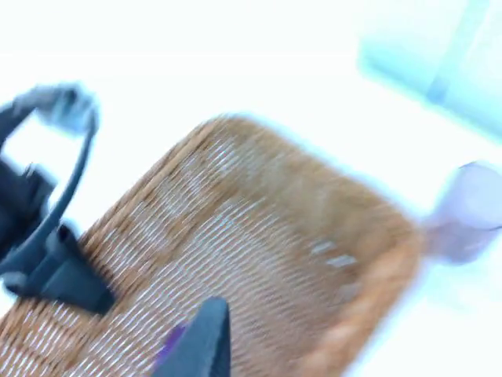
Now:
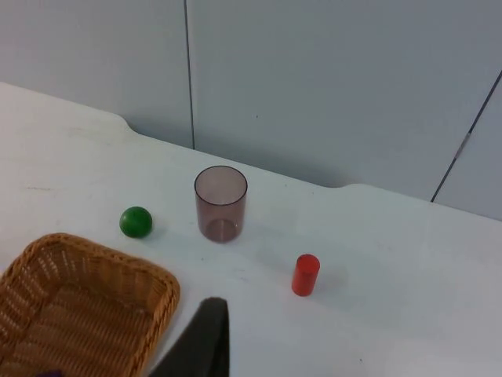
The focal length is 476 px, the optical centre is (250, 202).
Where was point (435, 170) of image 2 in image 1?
out of view
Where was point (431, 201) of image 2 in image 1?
out of view
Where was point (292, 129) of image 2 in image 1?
out of view
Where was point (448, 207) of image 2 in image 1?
out of view
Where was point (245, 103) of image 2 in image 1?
out of view
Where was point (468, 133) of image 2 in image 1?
out of view
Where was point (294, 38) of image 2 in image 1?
out of view
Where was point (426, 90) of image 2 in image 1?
out of view
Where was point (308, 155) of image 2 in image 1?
out of view
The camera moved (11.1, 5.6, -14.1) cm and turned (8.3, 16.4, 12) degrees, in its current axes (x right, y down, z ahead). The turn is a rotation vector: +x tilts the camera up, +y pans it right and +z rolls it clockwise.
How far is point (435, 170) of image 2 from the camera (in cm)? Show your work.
Same point in image 1: out of view, so can't triangulate
Depth ~ 70.9 cm
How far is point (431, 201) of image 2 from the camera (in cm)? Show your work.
Same point in image 1: out of view, so can't triangulate
Depth ~ 76.0 cm
